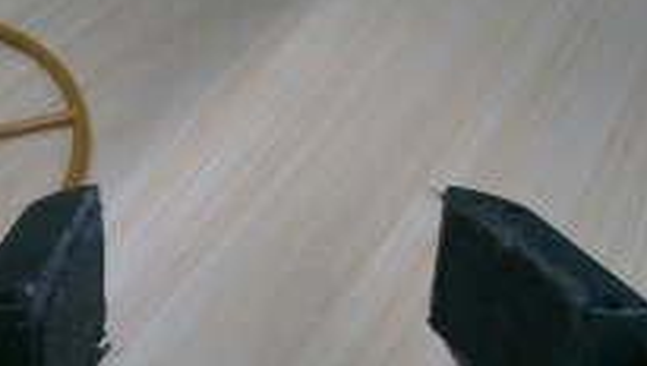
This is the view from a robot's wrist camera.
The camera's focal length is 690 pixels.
pixel (370, 247) compared to pixel (83, 212), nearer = Pixel (83, 212)
greater camera distance (pixel (326, 143), pixel (184, 295)) = Pixel (326, 143)
pixel (601, 99) distance from viewpoint = 25 centimeters
measured distance pixel (326, 143) to pixel (601, 99) = 10 centimeters
viewer distance to pixel (7, 206) = 20 centimeters
range pixel (83, 212) to pixel (184, 295) = 10 centimeters
pixel (159, 272) depth estimate = 19 centimeters
Distance (pixel (159, 272), pixel (370, 247)) = 6 centimeters
